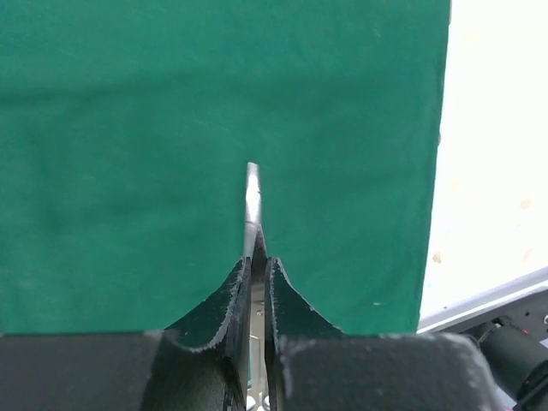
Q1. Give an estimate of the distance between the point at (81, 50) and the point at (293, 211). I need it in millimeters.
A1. 162 millimeters

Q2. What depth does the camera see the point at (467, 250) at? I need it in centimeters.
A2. 32.8 centimeters

